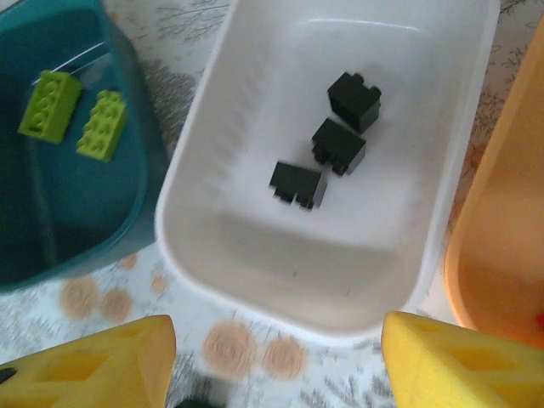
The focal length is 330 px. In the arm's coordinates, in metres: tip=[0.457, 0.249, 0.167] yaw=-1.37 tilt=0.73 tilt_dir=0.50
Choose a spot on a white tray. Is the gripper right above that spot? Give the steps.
White tray: at (321, 272)
Where the gripper would land: (328, 307)
Gap right in the image ≈ -0.006 m
Gap up in the image ≈ 0.023 m
Image right, in the arm's axes = (cos(yaw), sin(yaw)) = (cos(-1.37), sin(-1.37)) = (0.199, -0.980)
Image up, in the arm's axes = (-sin(yaw), cos(yaw)) = (0.980, 0.199)
Move = gap right × image right + gap up × image up = -0.006 × (0.199, -0.980) + 0.023 × (0.980, 0.199) = (0.021, 0.010) m
Target = tip + move = (0.457, 0.249) + (0.021, 0.010) = (0.478, 0.259) m
Length of the move = √(0.021² + 0.010²) = 0.023 m
Lined up (within 0.02 m)? 0.023 ≥ 0.02, so no
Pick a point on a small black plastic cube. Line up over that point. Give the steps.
Small black plastic cube: at (355, 102)
Where the gripper would land: (328, 307)
Gap right in the image ≈ 0.028 m
Gap up in the image ≈ 0.132 m
Image right, in the arm's axes = (cos(yaw), sin(yaw)) = (cos(-1.37), sin(-1.37)) = (0.199, -0.980)
Image up, in the arm's axes = (-sin(yaw), cos(yaw)) = (0.980, 0.199)
Move = gap right × image right + gap up × image up = 0.028 × (0.199, -0.980) + 0.132 × (0.980, 0.199) = (0.135, -0.001) m
Target = tip + move = (0.457, 0.249) + (0.135, -0.001) = (0.592, 0.248) m
Length of the move = √(0.135² + (-0.001)²) = 0.135 m
Lined up already (within 0.02 m)? 0.135 ≥ 0.02, so no
